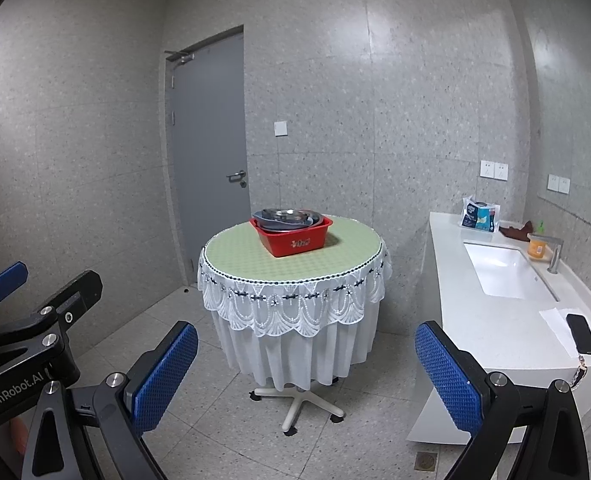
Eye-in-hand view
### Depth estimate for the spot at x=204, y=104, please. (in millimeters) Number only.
1728

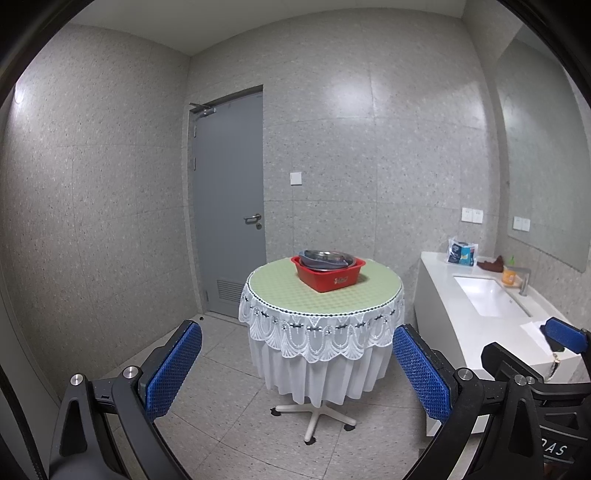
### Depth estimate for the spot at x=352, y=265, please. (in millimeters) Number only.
836

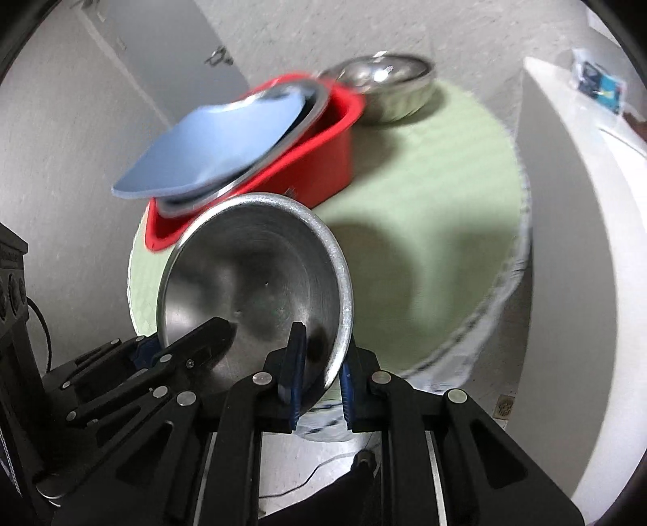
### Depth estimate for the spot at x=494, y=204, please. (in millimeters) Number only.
170

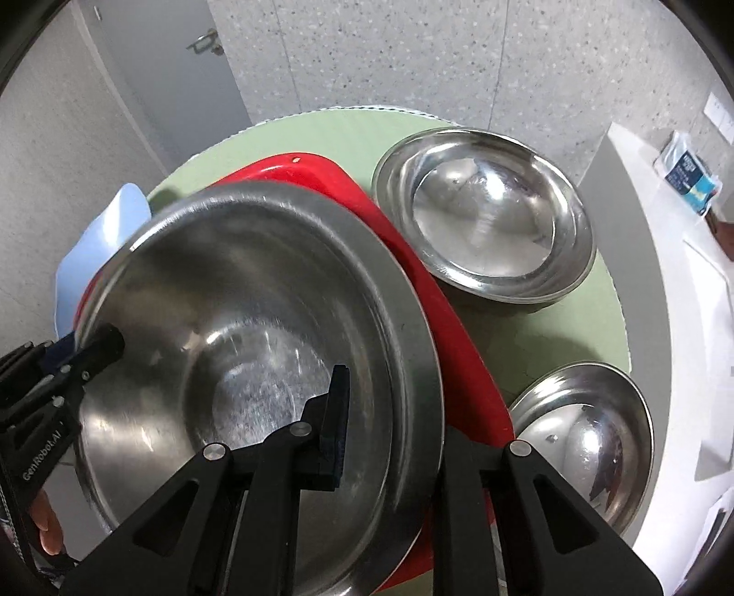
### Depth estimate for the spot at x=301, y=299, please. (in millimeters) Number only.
149

